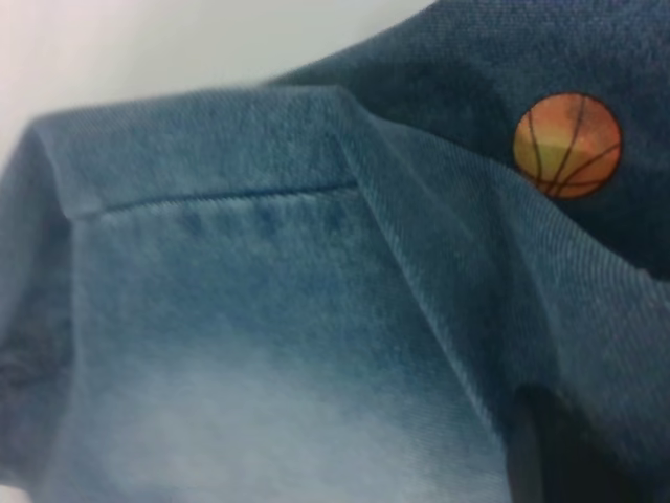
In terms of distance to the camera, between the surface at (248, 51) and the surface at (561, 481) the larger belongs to the surface at (248, 51).
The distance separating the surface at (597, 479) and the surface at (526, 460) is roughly 17 mm.
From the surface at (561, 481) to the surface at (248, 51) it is 221 mm.
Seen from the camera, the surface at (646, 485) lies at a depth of 108 mm.
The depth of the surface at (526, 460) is 107 mm.
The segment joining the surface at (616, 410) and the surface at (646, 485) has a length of 14 mm.
